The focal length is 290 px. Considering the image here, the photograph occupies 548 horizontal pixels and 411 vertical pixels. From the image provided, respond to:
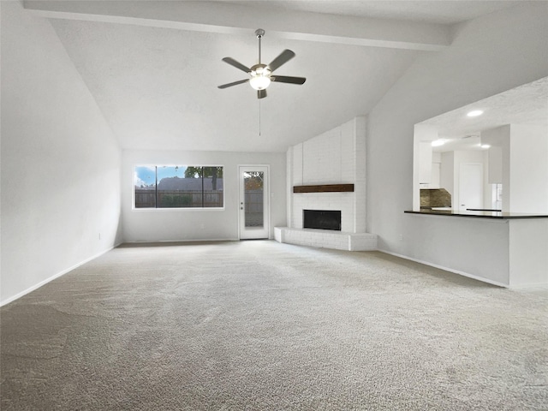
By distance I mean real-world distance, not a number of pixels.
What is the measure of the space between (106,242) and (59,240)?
209 centimetres

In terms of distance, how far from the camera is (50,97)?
12.8 feet

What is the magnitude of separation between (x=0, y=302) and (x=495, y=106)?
6318mm

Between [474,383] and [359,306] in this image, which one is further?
[359,306]

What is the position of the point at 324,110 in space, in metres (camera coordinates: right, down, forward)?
(1.04, -1.99, 6.12)

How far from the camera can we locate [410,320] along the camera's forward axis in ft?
8.38

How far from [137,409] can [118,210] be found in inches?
254

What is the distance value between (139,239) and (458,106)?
7.29 m

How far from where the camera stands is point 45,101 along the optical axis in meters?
3.81

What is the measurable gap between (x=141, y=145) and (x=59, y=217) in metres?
3.59

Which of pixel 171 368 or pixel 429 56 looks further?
pixel 429 56

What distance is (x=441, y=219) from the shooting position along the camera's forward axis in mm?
4488

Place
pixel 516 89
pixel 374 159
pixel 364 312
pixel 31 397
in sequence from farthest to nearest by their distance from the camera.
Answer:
pixel 374 159 > pixel 516 89 > pixel 364 312 > pixel 31 397

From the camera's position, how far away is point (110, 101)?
5.46 metres

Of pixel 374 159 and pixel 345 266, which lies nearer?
pixel 345 266

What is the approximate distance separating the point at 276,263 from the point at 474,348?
127 inches

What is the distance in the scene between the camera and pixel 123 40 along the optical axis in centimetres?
414

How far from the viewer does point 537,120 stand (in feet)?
15.5

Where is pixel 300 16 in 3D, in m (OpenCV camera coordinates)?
(0.33, -2.38, 3.71)

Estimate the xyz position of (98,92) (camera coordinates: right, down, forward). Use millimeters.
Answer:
(-3109, -1989, 5195)

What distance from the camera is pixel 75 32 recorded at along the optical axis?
156 inches

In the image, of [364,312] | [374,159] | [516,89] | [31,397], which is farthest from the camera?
[374,159]

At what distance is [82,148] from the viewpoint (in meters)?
5.00
